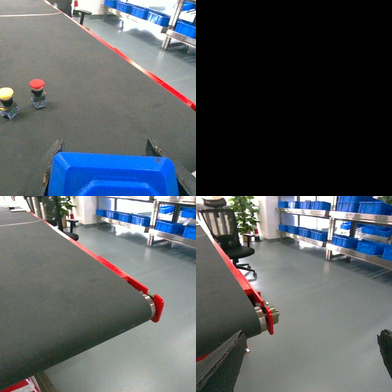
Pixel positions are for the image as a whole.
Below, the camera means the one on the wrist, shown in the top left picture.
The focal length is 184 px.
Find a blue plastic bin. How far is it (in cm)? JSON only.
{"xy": [112, 185], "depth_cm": 5.9}
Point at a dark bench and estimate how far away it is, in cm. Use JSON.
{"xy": [89, 80], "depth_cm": 67.8}
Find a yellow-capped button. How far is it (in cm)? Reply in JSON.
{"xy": [7, 102], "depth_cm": 45.4}
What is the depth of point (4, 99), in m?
0.445
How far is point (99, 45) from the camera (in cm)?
96.4
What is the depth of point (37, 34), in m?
1.020
